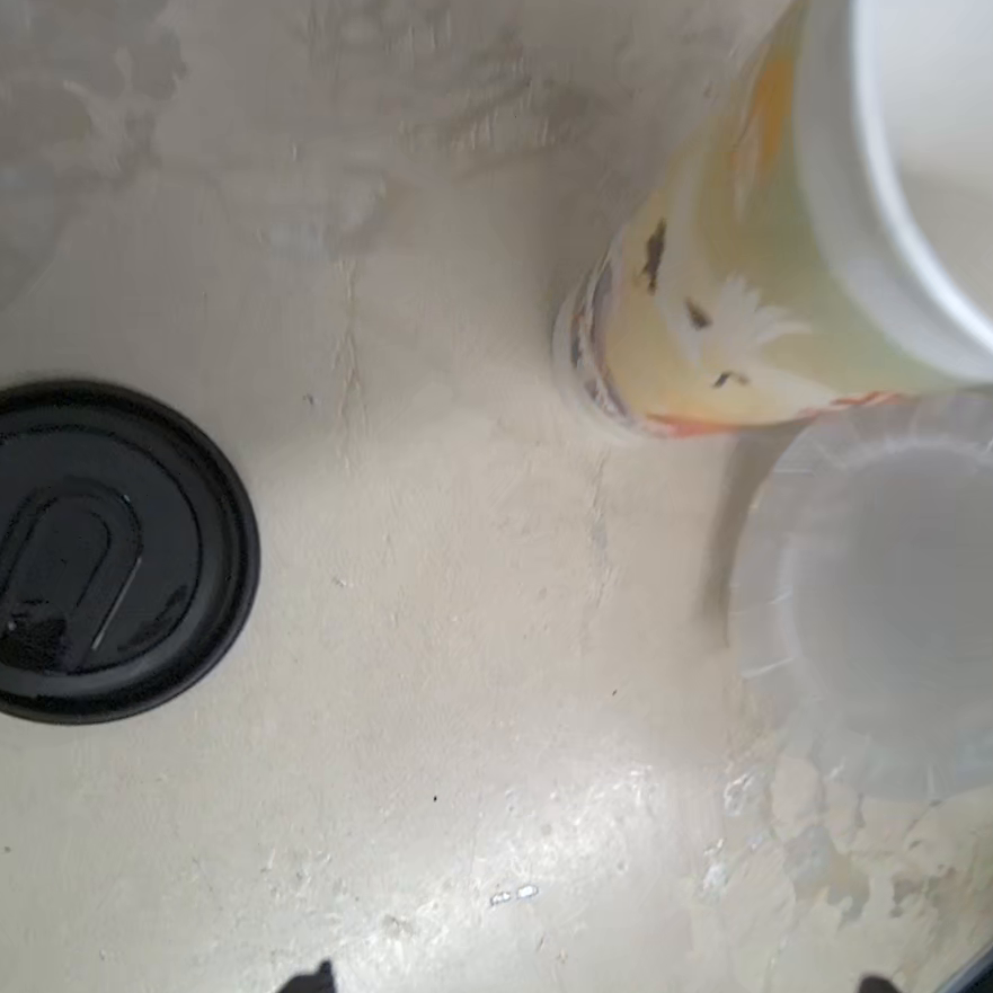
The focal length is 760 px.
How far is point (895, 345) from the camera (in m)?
0.12
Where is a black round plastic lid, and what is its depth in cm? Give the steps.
Pixel: (71, 520)
Opposite edges: (70, 381), (70, 721)
Size in pixels = 721 - 381 = 340 px
Real size: about 8.5 cm
Depth = focal length * real size / size in pixels = 760 * 8.5 / 340 = 19.0 cm
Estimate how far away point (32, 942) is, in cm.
20.8
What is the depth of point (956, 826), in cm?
32.7
